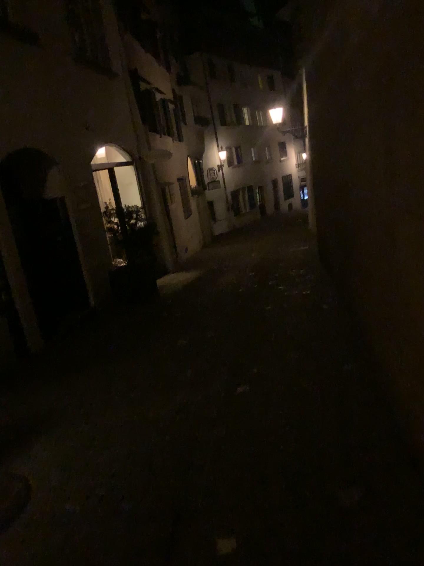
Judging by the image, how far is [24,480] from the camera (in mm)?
2799

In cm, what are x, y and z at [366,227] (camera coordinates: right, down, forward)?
(98, -31, 294)

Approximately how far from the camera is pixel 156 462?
110 inches

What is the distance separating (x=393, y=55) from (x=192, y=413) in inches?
99.6

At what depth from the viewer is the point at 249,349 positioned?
14.9 feet

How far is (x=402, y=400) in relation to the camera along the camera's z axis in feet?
8.21

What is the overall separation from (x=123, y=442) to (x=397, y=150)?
7.79ft

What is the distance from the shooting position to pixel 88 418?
11.4 ft

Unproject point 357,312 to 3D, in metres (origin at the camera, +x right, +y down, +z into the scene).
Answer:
(1.34, 0.32, 4.28)

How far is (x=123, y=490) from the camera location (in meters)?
2.56

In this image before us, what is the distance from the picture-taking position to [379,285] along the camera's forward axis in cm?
276

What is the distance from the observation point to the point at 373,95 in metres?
2.45

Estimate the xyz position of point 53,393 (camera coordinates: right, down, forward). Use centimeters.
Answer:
(-135, 100, 401)

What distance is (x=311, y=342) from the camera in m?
4.39
